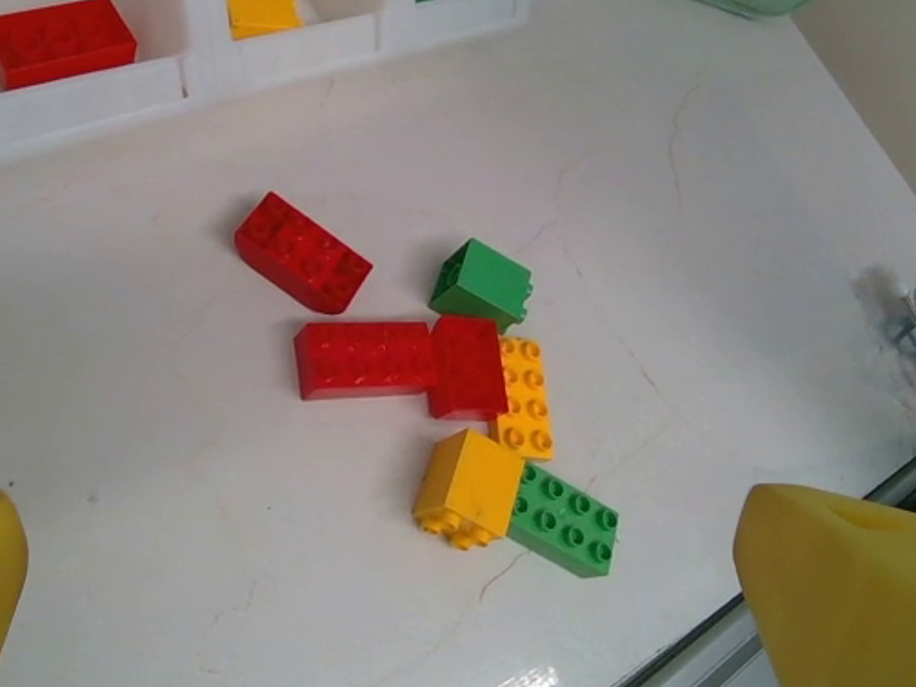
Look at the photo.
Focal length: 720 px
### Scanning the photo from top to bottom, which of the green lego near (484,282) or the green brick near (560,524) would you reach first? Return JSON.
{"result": "the green lego"}

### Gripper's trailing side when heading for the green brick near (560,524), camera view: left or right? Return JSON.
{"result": "left"}

